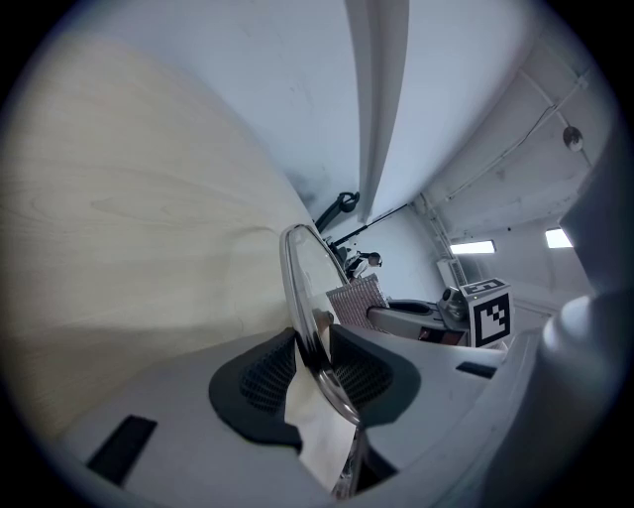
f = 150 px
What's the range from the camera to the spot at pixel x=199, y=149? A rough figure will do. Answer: It's roughly 16 cm from the lens.
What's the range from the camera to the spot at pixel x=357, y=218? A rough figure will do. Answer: It's roughly 302 cm from the lens.
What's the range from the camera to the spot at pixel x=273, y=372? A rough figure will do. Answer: It's roughly 7 cm from the lens.
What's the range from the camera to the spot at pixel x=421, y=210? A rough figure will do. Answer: It's roughly 338 cm from the lens.
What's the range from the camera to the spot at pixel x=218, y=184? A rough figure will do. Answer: It's roughly 18 cm from the lens.
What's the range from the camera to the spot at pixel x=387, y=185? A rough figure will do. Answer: It's roughly 165 cm from the lens.
